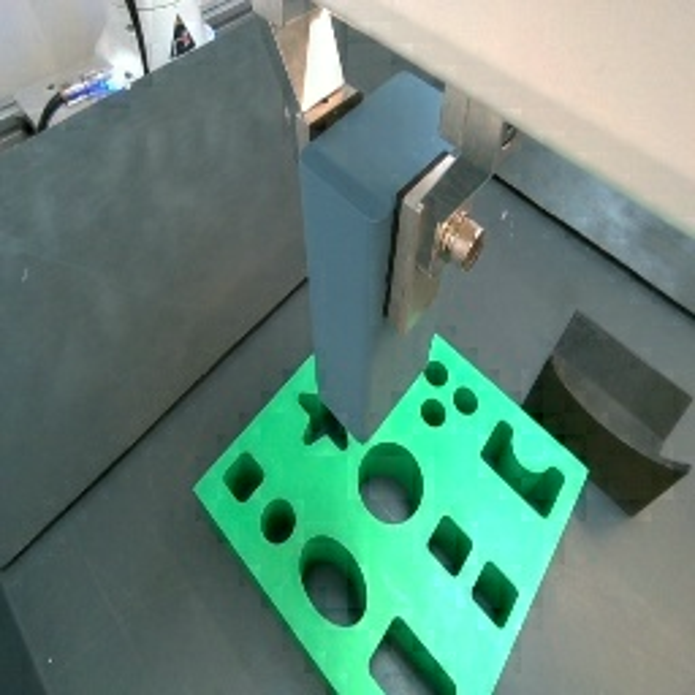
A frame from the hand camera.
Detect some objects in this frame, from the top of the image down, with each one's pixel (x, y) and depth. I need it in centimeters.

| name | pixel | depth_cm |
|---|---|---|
| black curved block | [612, 411] | 42.5 |
| green shape sorting board | [422, 549] | 31.8 |

